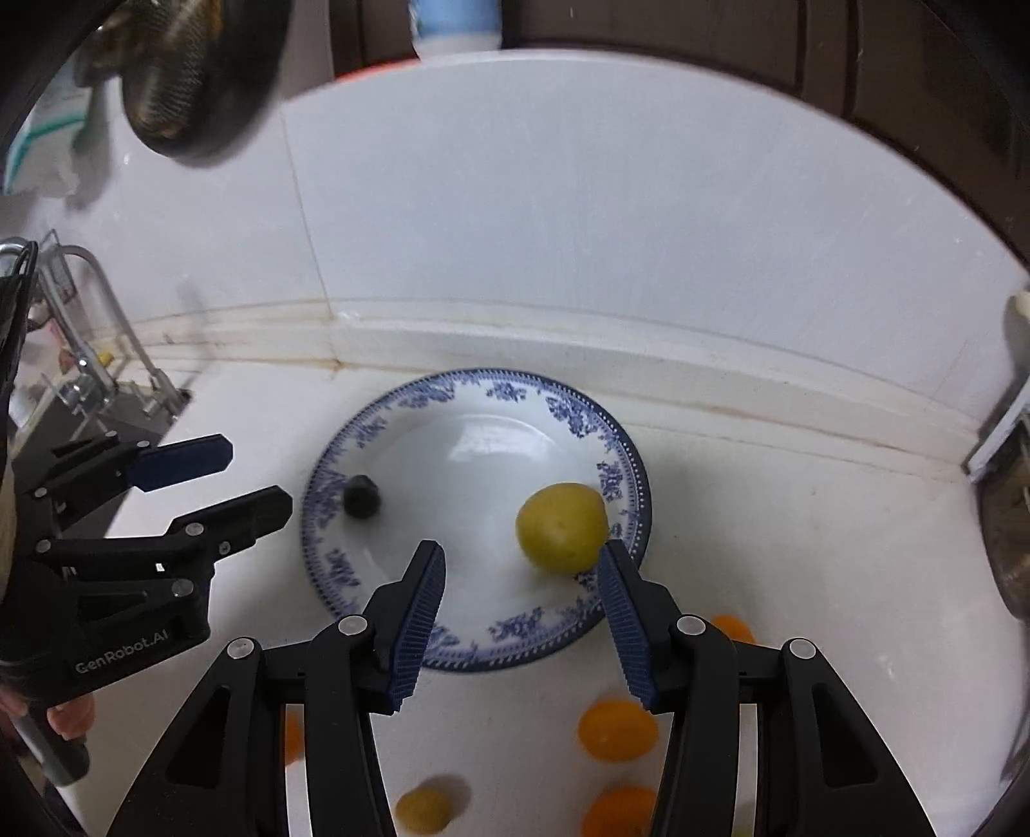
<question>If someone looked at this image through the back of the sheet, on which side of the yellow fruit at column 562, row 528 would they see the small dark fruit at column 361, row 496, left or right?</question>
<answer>Right.</answer>
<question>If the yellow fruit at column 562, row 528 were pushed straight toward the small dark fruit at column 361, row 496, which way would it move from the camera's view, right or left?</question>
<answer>Left.</answer>
